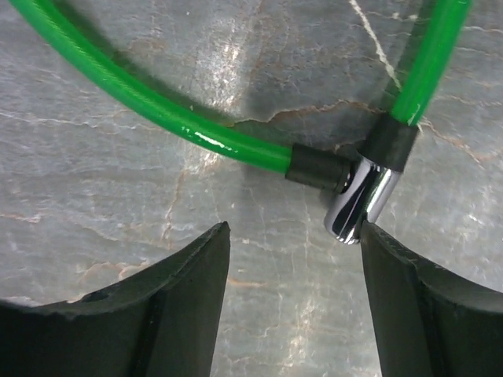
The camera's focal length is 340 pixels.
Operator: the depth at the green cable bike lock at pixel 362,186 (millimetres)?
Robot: 143mm
